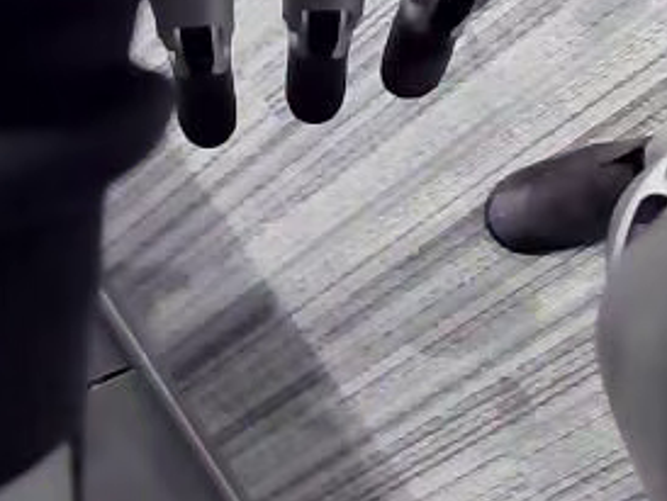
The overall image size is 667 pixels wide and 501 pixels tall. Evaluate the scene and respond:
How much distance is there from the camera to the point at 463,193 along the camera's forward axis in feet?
1.98

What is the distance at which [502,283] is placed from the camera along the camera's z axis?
600mm

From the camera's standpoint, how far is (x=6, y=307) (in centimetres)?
5.4

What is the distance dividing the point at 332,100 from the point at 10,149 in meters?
0.16

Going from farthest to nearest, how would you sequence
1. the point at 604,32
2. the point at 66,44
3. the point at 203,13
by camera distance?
the point at 604,32
the point at 203,13
the point at 66,44

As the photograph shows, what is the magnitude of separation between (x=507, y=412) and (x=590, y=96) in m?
0.25

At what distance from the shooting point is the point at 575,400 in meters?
0.59

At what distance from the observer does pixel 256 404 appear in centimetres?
65.9

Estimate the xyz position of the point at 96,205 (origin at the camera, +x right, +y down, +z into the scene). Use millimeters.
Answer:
(-21, -4, 62)

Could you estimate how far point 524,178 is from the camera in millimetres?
581

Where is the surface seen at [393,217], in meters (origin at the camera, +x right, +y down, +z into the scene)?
(0.046, -0.027, 0.618)

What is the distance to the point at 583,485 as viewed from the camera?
598 millimetres

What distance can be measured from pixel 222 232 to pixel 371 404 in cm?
19.9

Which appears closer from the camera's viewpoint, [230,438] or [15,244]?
[15,244]

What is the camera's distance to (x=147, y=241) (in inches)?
26.46

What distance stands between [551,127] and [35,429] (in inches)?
22.40

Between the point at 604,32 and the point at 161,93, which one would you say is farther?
the point at 604,32

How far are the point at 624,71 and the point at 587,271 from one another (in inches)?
5.83

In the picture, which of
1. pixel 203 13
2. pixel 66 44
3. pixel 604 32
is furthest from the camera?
pixel 604 32

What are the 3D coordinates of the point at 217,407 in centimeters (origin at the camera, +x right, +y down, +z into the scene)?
(-10.7, 14.5, 66.7)

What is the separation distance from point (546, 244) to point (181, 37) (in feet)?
1.59

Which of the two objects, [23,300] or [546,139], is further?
[546,139]

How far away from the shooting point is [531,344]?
0.60m
